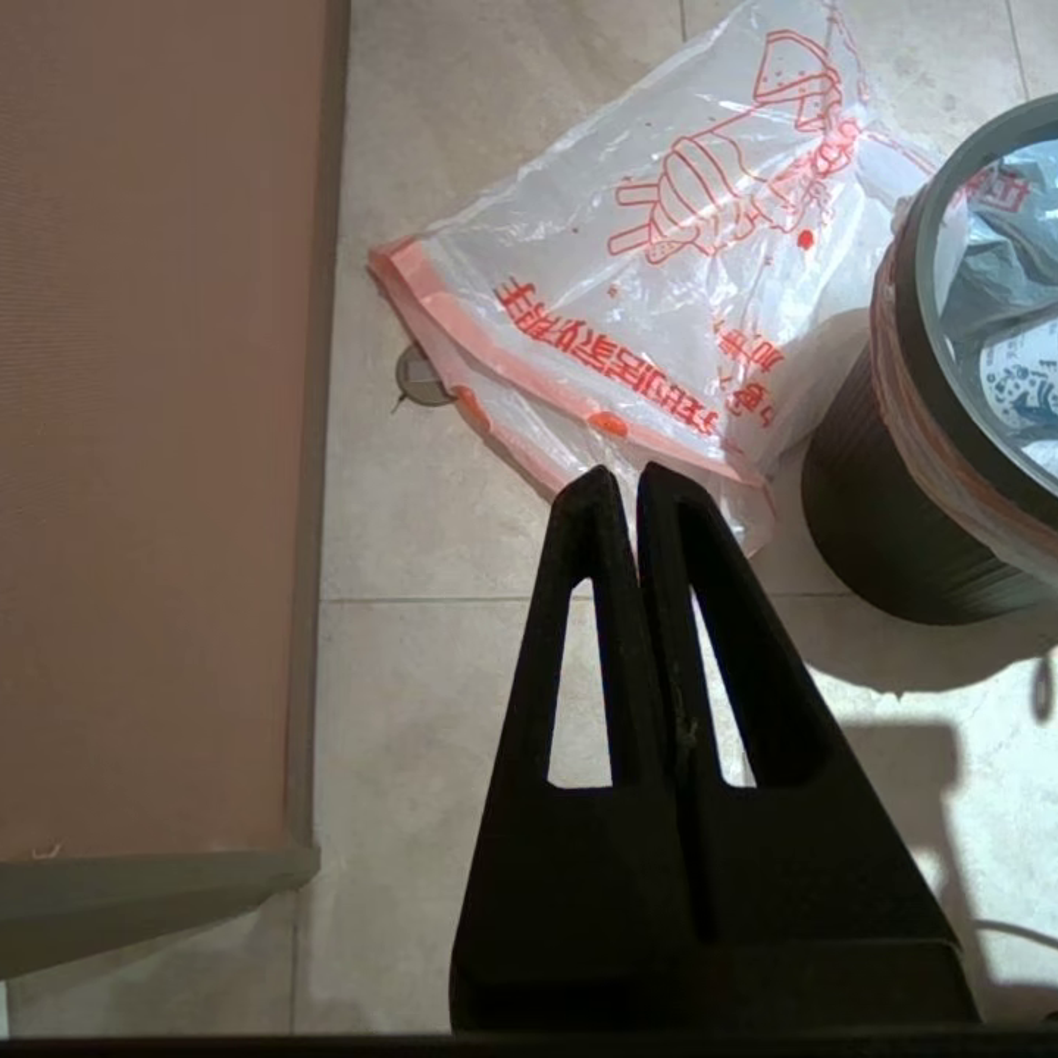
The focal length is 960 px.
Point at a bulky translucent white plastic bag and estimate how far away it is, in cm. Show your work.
Position in the image: (631, 303)
Edges: (500, 442), (928, 157)
Apparent span = √((928 - 500)² + (442 - 157)²) = 514 px
Real span ≈ 40.9 cm
Depth = focal length × real span / apparent span = 960 × 40.9 / 514 = 76.4 cm
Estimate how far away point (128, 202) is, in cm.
38.3
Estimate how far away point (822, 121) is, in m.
0.77
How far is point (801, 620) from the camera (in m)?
0.70
